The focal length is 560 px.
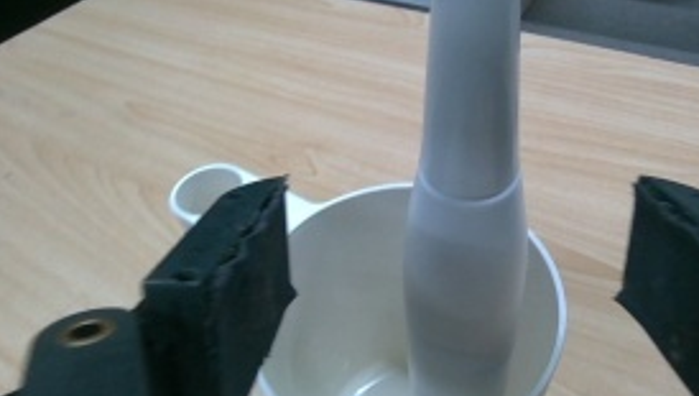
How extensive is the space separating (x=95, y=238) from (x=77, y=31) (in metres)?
0.241

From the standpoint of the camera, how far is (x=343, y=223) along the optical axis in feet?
0.521

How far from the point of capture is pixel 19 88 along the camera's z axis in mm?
413

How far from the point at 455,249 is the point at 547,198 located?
0.201 metres

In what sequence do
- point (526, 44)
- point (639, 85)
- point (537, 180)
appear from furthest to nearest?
point (526, 44), point (639, 85), point (537, 180)

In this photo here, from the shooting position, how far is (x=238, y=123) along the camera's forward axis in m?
0.351

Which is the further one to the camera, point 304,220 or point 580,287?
point 580,287

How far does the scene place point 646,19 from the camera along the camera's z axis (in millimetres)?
1432

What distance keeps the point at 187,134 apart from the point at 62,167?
7.2 cm

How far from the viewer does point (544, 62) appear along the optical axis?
35.8 cm

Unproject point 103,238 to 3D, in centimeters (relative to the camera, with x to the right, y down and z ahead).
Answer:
(-12.3, 2.0, 29.8)

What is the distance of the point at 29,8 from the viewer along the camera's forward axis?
4.157 feet

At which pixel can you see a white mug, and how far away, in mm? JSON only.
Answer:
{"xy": [537, 297], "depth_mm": 136}

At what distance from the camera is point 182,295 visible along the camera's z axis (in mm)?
68

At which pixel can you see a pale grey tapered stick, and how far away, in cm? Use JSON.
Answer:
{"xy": [465, 141], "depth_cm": 8.6}

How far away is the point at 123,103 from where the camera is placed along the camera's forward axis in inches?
15.07

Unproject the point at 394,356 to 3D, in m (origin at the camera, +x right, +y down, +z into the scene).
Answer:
(0.017, 0.059, 0.208)

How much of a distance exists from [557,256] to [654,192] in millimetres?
171
